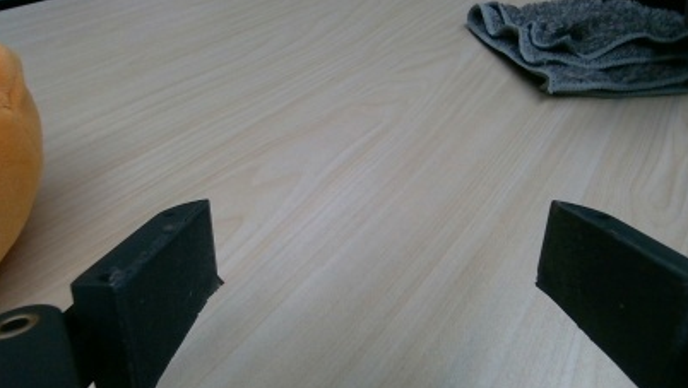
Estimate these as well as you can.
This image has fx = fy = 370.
[request] does the towel at 589,47 exceed 60 cm in distance from the camera
[reply] No.
[request] Give an estimate of the distance between point 495,260 and point 144,137. No need to be exact.
[reply] roughly 21 cm
[request] Where along the depth axis is point 423,19, counting from the camera? No need to be exact.
[reply] I'd say 36 cm.
[request] whats closer to the camera point 144,137 or the toy at 2,156
[reply] It's the toy at 2,156.
[request] From the camera's viewpoint, is point 105,14 closer in than point 670,294?
[reply] No.
[request] What depth would a depth sensor at the camera report for point 495,260? No need to be exact.
[reply] It's 17 cm away.
[request] Point 136,96 is how far from the camera? No need to be exact.
[reply] 26 cm.
[request] Estimate the distance between the camera and point 103,265. No need to be exact.
[reply] It's roughly 6 cm from the lens.
